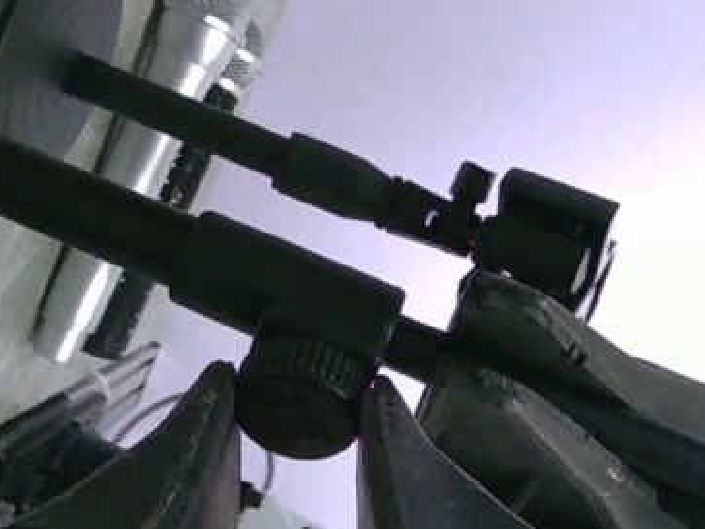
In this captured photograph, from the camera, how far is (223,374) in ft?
0.44

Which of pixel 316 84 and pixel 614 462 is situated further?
pixel 316 84

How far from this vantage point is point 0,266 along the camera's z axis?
0.39m

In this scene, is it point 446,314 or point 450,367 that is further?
point 446,314

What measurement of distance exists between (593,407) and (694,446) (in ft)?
0.08

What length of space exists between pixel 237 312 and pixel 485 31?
30.12 inches

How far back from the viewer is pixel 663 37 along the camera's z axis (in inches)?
33.54

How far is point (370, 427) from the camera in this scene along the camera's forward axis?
0.11m

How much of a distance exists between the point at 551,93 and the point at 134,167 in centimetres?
52.6

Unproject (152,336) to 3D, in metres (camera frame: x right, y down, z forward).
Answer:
(-0.201, 0.072, 0.837)

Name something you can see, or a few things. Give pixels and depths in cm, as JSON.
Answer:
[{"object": "ribbed knob", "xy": [303, 386], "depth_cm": 13.0}]

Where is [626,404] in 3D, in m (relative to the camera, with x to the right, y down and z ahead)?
(0.050, 0.025, 0.151)

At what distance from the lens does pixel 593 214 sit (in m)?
0.28

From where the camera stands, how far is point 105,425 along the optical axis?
2.415 feet

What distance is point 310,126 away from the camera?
2.815 ft

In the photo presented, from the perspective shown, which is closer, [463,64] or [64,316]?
[64,316]

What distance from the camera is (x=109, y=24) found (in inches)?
13.65

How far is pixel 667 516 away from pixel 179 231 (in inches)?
4.31
